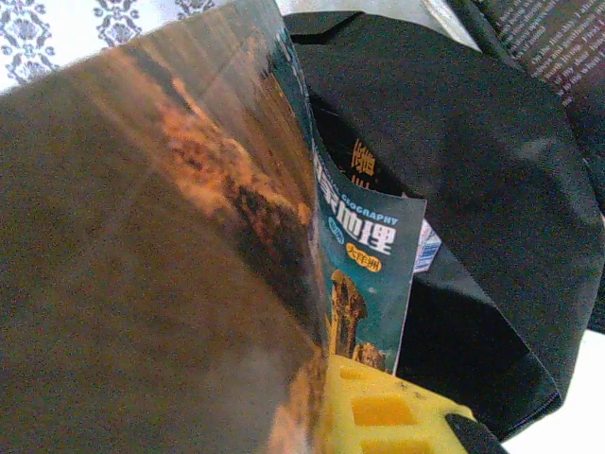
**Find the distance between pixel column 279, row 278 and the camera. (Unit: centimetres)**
7.8

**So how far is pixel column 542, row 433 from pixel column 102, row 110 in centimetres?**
35.2

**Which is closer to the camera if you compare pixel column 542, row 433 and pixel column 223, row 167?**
pixel column 223, row 167

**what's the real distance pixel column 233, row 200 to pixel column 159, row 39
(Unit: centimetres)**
3.1

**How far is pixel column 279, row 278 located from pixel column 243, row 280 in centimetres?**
1.3

